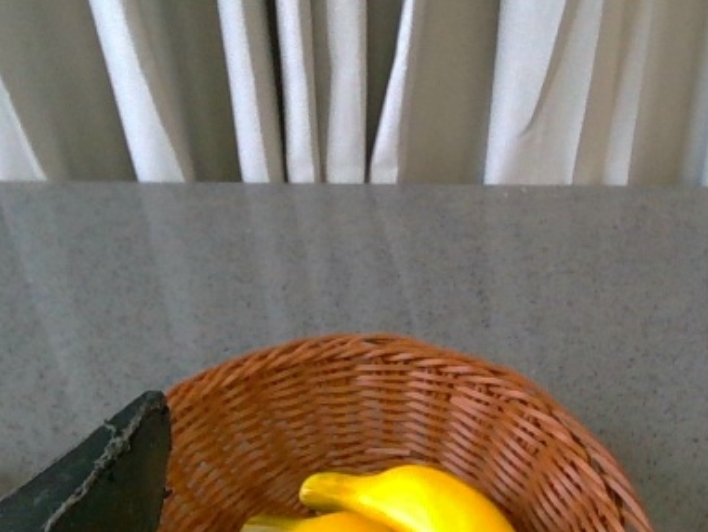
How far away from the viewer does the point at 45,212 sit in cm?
62.8

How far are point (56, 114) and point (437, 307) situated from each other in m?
0.396

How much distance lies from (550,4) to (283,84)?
0.222 metres

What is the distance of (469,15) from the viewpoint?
55.8cm

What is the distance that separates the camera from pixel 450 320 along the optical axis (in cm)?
48.0

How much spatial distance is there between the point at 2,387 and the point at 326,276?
21.2 centimetres

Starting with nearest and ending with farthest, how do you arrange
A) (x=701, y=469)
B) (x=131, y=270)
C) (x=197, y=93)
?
(x=701, y=469) < (x=131, y=270) < (x=197, y=93)

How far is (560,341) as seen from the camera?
1.491ft

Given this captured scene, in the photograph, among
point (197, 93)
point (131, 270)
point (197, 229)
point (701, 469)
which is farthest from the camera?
point (197, 93)

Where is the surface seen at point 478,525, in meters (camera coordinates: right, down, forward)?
(0.049, 0.103, 0.291)

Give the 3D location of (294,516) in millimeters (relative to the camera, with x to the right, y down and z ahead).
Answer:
(-27, 116, 349)

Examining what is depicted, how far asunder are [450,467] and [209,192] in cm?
36.8

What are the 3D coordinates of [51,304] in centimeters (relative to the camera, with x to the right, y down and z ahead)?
(-20.6, 2.6, 52.4)

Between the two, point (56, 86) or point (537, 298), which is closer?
point (537, 298)

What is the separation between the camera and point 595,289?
49.4 cm

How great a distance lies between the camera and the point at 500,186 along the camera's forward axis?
24.32 inches

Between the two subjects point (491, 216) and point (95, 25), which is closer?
point (491, 216)

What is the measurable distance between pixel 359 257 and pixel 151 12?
0.257 meters

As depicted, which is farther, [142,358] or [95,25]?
[95,25]

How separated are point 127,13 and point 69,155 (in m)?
0.171

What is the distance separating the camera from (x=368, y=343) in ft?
1.193

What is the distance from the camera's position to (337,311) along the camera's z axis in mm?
497

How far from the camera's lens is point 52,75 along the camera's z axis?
654 mm
